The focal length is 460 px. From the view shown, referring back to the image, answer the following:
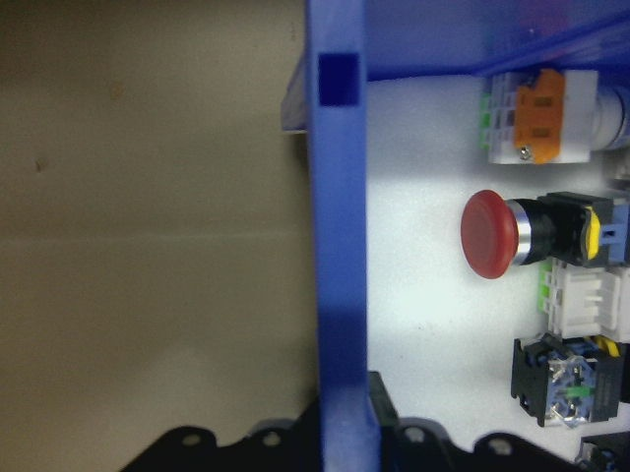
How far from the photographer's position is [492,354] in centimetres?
25.1

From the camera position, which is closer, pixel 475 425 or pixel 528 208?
pixel 528 208

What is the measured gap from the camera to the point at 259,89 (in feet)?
0.807

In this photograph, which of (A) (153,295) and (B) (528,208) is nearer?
(B) (528,208)

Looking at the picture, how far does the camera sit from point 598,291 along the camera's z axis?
215 millimetres

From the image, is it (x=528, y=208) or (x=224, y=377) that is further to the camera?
(x=224, y=377)

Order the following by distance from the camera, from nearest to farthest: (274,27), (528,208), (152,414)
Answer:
1. (528,208)
2. (274,27)
3. (152,414)

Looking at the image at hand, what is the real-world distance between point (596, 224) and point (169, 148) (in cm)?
21.3

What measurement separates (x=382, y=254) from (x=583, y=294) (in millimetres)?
98

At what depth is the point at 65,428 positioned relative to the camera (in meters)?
0.272

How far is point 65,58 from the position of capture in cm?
23.9

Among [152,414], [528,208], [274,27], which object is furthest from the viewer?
[152,414]

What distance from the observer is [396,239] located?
0.783ft

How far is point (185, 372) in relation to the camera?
0.886 ft

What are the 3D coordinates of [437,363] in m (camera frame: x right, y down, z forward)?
(0.065, 0.071, 0.251)

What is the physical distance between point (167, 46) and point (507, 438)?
0.235m

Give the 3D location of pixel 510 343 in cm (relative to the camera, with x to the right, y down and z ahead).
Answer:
(10.5, 6.0, 25.0)

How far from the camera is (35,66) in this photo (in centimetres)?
23.9

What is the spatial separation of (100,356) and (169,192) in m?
0.106

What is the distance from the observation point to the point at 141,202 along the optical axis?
0.830ft

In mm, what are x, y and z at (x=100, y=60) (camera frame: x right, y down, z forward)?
(-115, -93, 240)

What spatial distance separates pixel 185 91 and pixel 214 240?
8.2 cm

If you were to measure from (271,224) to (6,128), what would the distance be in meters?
0.150
